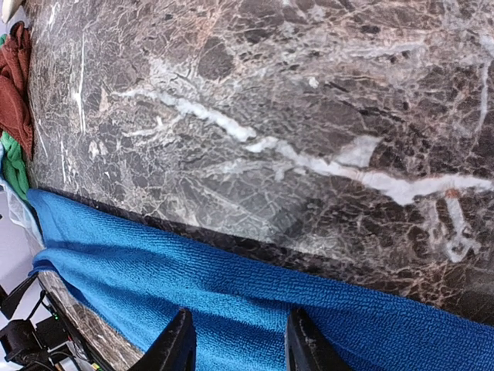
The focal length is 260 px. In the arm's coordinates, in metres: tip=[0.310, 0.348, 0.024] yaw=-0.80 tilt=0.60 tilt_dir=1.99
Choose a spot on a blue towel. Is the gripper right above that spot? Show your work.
Blue towel: pixel (131, 270)
Where the gripper would land: (252, 307)
Error right in the image: about -0.082 m
Error up in the image: about -0.011 m (measured in the arm's xy plane; from this camera angle, the point appears above the landing spot)
Image right, in the arm's axes = (cos(yaw), sin(yaw)) = (cos(-0.80), sin(-0.80)) = (0.697, -0.717)
Image up, in the arm's axes = (-sin(yaw), cos(yaw)) = (0.717, 0.697)
Move = error right * image right + error up * image up = -0.082 * (0.697, -0.717) + (-0.011) * (0.717, 0.697) = (-0.065, 0.051) m
New position = tip + move = (0.310, 0.348) + (-0.065, 0.051) = (0.245, 0.399) m
Distance to move = sqrt((-0.065)^2 + 0.051^2) = 0.083 m
Lined up (within 0.02 m)? 0.083 >= 0.02, so no
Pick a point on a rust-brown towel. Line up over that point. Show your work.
Rust-brown towel: pixel (16, 123)
Where the gripper would land: (252, 307)
Error right in the image: about -0.334 m
Error up in the image: about 0.091 m
Image right, in the arm's axes = (cos(yaw), sin(yaw)) = (cos(-0.80), sin(-0.80)) = (0.697, -0.717)
Image up, in the arm's axes = (-sin(yaw), cos(yaw)) = (0.717, 0.697)
Move = error right * image right + error up * image up = -0.334 * (0.697, -0.717) + 0.091 * (0.717, 0.697) = (-0.168, 0.303) m
New position = tip + move = (0.310, 0.348) + (-0.168, 0.303) = (0.142, 0.651) m
Distance to move = sqrt((-0.168)^2 + 0.303^2) = 0.346 m
Lined up before the move (within 0.02 m)? 0.346 >= 0.02, so no
